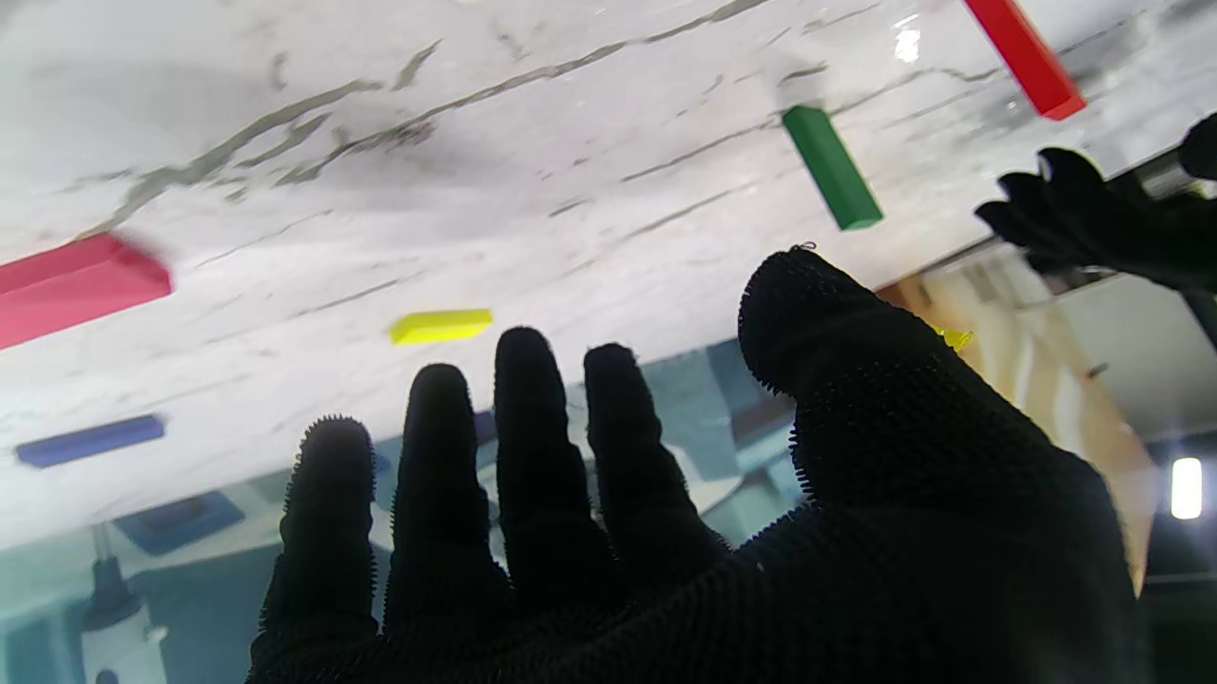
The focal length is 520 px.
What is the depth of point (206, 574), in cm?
51.5
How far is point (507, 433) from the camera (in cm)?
12.6
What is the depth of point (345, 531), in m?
0.12
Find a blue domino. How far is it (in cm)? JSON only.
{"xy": [57, 449], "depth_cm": 19.7}
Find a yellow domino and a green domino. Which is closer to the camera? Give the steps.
Yellow domino: at (437, 326), depth ≈ 22.0 cm
Green domino: at (856, 210), depth ≈ 15.5 cm
Depths: 15.5 < 22.0
Closer: green domino
